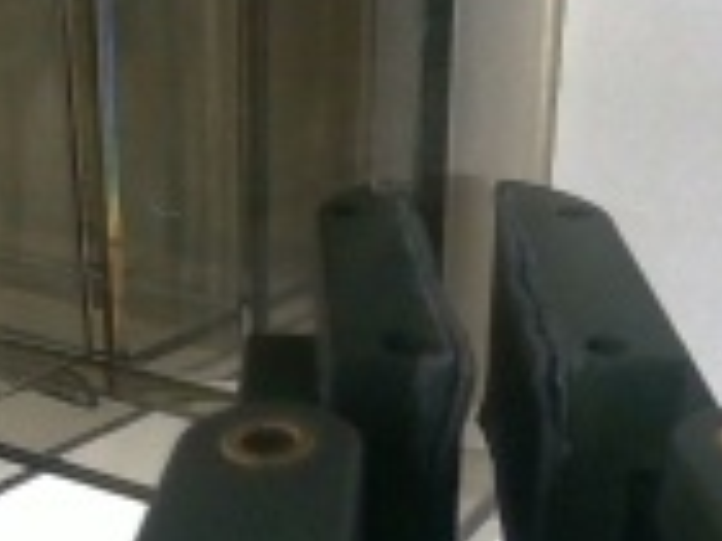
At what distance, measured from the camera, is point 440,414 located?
9.1 cm

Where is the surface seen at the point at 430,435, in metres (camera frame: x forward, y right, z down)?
(0.090, 0.006, 0.014)

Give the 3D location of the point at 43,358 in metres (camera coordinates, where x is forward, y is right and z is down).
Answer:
(0.146, -0.041, 0.012)

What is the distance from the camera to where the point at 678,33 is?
173mm

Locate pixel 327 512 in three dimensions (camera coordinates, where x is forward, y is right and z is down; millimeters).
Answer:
(74, -2, 16)

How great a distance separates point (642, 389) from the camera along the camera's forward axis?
85mm

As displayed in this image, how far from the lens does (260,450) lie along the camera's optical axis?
84mm

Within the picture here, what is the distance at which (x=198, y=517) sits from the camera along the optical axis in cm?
7.3

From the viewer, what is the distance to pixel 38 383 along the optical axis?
0.473 ft

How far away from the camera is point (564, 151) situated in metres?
0.187

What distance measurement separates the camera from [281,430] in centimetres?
8.4

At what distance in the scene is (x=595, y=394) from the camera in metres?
0.085
